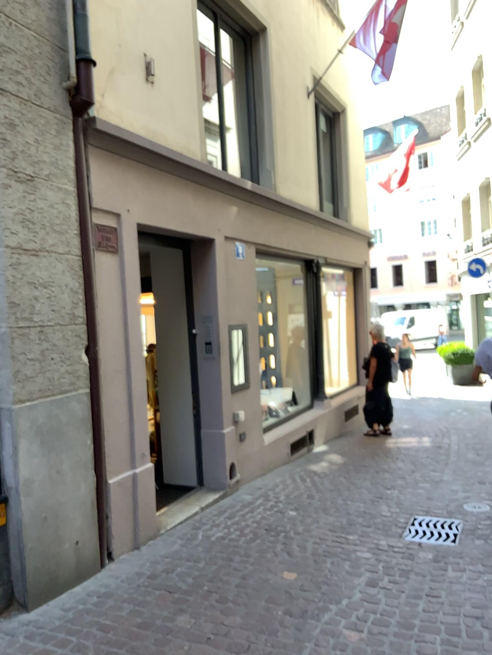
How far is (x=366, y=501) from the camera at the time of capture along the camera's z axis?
4844 mm

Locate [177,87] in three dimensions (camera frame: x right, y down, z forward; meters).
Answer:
(-0.58, -1.99, 4.60)

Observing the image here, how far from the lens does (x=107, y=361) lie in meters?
3.64

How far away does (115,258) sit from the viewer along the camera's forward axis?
374cm

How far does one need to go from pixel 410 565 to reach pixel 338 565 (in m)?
0.45

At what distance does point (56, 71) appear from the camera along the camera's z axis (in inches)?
130

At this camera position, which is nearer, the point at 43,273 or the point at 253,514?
the point at 43,273

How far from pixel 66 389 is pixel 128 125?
1.97 metres

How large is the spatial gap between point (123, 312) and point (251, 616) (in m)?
2.04

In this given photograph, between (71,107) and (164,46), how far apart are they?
1449mm

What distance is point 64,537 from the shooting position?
3.20m

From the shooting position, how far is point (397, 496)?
16.4ft

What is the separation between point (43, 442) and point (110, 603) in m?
0.94

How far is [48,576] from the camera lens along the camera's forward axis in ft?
10.1

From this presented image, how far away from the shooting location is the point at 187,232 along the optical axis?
462 cm

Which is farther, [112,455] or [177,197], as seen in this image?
[177,197]

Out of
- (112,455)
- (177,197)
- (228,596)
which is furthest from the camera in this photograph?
(177,197)

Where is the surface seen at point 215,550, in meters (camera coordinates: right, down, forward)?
(-0.22, 1.53, 3.76)

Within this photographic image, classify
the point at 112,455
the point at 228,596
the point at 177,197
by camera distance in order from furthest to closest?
the point at 177,197 > the point at 112,455 > the point at 228,596

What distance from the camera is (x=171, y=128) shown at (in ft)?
14.8

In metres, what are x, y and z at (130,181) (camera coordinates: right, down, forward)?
(-0.83, -1.03, 3.95)

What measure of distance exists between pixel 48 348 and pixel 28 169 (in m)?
1.00
